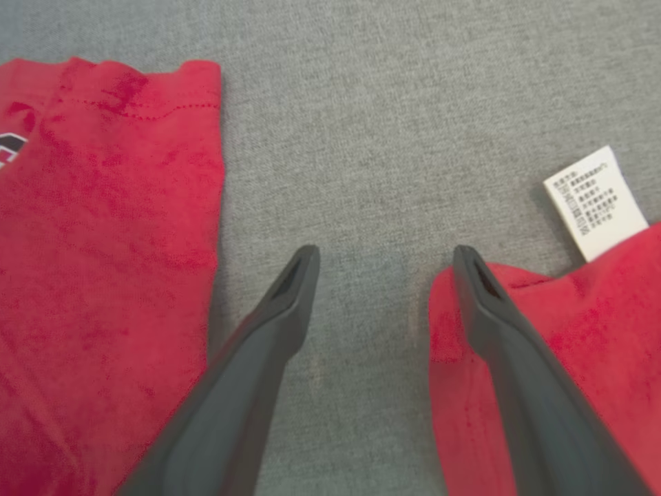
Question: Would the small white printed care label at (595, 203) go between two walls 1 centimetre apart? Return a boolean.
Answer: False

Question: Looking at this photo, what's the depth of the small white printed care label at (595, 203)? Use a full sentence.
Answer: Relative to the camera, the small white printed care label at (595, 203) sits at a depth of 11.3 centimetres.

